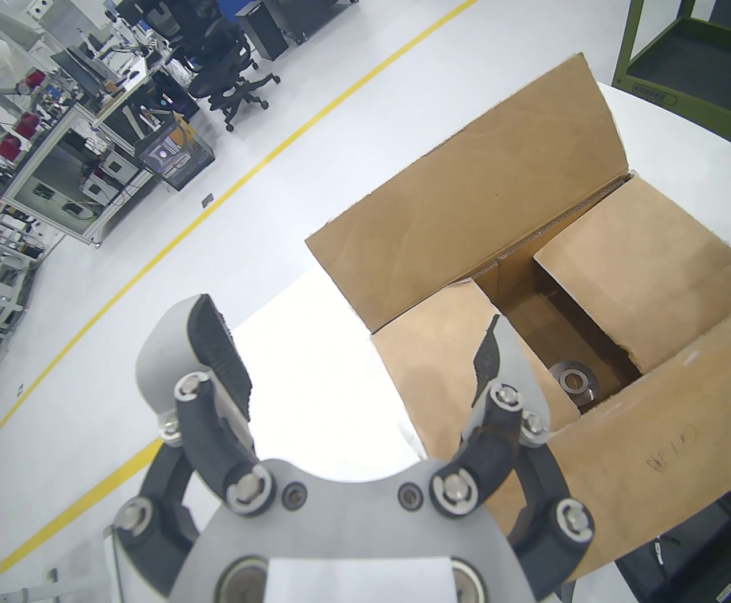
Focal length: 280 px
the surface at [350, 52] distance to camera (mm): 2172
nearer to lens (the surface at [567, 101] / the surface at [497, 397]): surface at [497, 397]
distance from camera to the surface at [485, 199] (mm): 255
